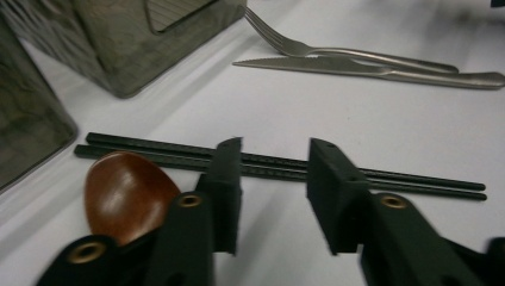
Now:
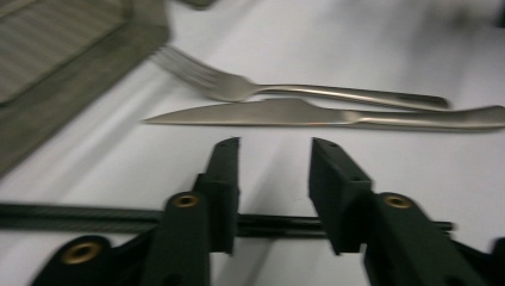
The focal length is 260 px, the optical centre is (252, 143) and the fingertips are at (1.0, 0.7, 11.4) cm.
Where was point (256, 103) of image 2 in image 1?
[312, 58]
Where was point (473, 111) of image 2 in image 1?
[477, 74]
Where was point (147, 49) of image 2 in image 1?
[232, 17]
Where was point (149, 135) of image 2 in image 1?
[237, 72]
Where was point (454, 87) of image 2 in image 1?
[461, 60]
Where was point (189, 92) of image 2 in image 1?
[267, 45]
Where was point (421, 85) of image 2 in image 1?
[434, 56]
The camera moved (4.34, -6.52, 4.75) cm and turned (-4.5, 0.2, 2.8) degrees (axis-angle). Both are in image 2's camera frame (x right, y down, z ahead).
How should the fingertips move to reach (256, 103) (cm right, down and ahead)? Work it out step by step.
Same point in image 1: (312, 58)
Lens distortion: small
Corrected for the turn = (312, 58) rotated by (4.5, -0.2, -2.8) degrees = (308, 32)
Disparity in y = 32 - 103 = -71 px
Pixels from centre = 32 - 143 = -111 px
Depth = (focal length · move down - pixels from centre · move ahead) / disparity = (260 · (-6.52) - (-111) · 4.75) / (-71) = (-1695.2 - (-527.25)) / (-71) = -1167.95 / (-71) = 16.4 cm
Right of the camera = (x - centre x) · depth / focal length = (256 - 252) · 16.4 / 260 = 0.3 cm
Down from the camera = (y - centre y) · depth / focal length = (103 - 143) · 16.4 / 260 = -2.5 cm
Offset = (right, down, depth) - fingertips = (0.3, -2.5, 16.4) - (1.0, 0.7, 11.4) = (-0.7, -3.2, 5.0) cm
Between the fingers? no
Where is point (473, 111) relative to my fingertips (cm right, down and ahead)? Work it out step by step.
Same point in image 1: (477, 74)
Lens distortion: small
Corrected for the turn = (477, 74) rotated by (4.5, -0.2, -2.8) degrees = (477, 41)
Disparity in y = 41 - 111 = -70 px
Pixels from centre = 41 - 143 = -102 px
Depth = (focal length · move down - pixels from centre · move ahead) / disparity = (260 · (-6.52) - (-102) · 4.75) / (-70) = (-1695.2 - (-484.5)) / (-70) = -1210.7 / (-70) = 17.3 cm
Right of the camera ≈ 14.9 cm
Down from the camera ≈ -2.2 cm
Offset = (right, down, depth) - fingertips = (14.9, -2.2, 17.3) - (1.0, 0.7, 11.4) = (13.9, -2.9, 5.9) cm
Between the fingers? no
